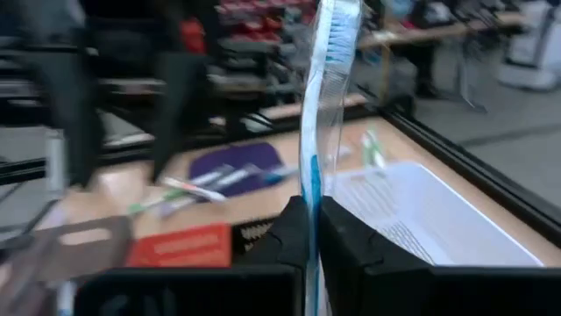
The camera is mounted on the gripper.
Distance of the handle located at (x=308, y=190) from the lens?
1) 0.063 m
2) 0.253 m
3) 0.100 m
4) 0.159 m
3
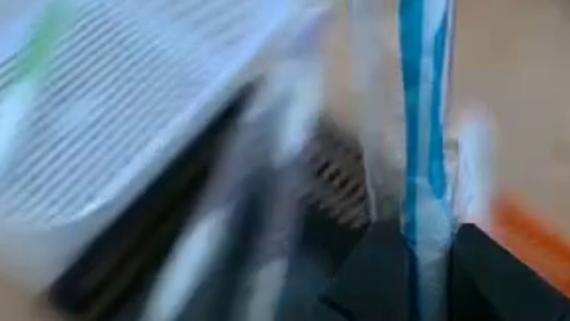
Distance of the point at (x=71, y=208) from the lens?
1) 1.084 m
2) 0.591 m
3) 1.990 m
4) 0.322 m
4
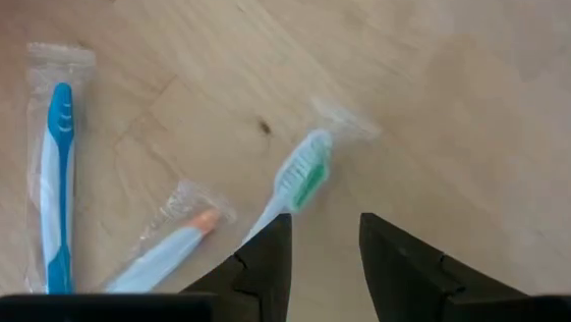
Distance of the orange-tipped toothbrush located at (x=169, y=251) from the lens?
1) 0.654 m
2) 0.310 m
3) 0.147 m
3
